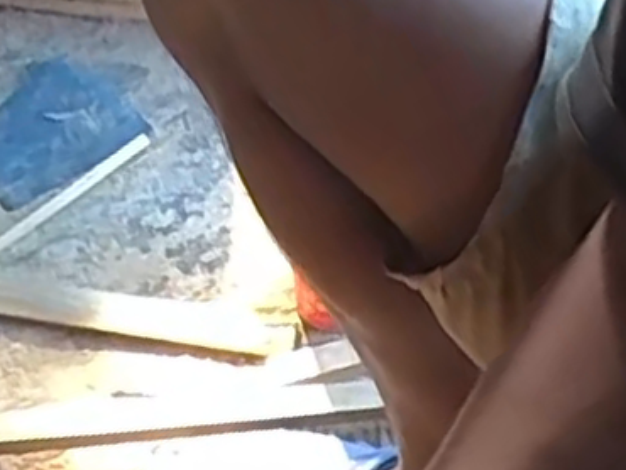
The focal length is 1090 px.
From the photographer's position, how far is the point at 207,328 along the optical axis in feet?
2.728

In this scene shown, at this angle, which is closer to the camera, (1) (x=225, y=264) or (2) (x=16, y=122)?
(1) (x=225, y=264)

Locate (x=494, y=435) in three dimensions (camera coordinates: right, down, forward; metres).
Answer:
(0.062, 0.068, 0.363)

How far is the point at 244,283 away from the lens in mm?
854

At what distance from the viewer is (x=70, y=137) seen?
93.4cm

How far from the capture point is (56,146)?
93.5 cm

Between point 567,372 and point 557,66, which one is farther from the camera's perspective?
point 557,66

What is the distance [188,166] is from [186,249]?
8.1cm

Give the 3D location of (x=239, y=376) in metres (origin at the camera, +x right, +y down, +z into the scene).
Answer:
(-0.053, 0.103, 0.793)

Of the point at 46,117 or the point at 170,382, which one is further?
the point at 46,117

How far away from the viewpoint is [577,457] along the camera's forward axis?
359mm

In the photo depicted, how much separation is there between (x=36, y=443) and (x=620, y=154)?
500mm

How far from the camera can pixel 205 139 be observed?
931mm

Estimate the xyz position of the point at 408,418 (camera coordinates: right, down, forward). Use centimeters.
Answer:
(5.1, 9.7, 57.0)

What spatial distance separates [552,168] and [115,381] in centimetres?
46.6

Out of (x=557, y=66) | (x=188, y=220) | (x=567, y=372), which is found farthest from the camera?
(x=188, y=220)

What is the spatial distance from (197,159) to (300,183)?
17.57 inches

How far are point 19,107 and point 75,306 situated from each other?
215mm

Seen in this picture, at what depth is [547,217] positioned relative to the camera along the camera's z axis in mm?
430

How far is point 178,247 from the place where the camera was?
87.9 cm

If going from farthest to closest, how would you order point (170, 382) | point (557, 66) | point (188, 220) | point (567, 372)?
1. point (188, 220)
2. point (170, 382)
3. point (557, 66)
4. point (567, 372)

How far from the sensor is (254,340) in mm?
821

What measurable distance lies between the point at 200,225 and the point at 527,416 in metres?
0.552
